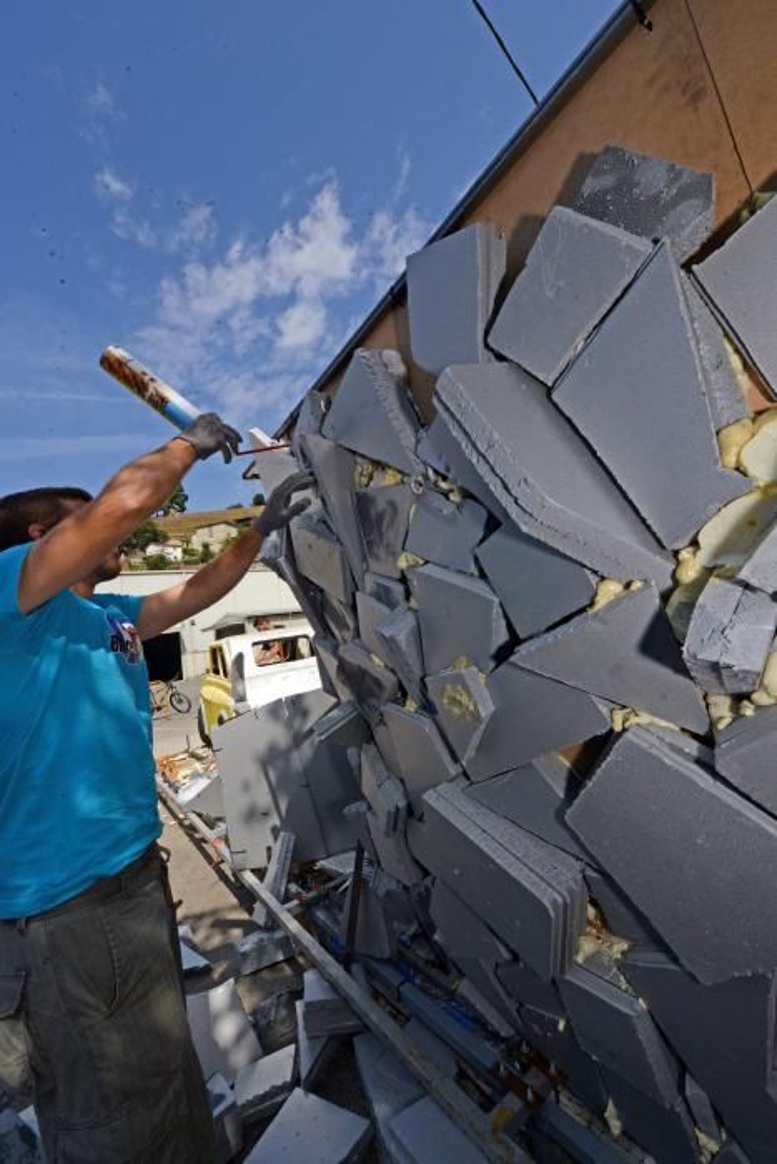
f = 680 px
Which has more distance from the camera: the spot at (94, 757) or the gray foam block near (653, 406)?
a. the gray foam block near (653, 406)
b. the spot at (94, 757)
b
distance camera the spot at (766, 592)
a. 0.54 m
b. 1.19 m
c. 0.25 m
b
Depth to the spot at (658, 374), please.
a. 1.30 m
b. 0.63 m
a
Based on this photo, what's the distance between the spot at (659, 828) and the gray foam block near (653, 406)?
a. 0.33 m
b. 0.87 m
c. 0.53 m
b
